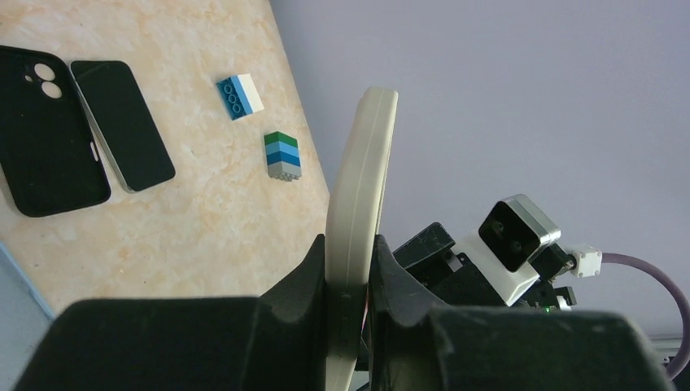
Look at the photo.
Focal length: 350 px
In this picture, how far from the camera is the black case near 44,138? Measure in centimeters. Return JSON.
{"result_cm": 31.9}
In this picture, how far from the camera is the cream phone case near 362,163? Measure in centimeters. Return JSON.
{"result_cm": 9.6}
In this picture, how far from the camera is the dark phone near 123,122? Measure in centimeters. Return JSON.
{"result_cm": 39.1}
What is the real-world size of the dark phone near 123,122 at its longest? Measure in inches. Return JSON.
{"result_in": 5.7}
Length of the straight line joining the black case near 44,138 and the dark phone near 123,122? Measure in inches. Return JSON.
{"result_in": 3.2}
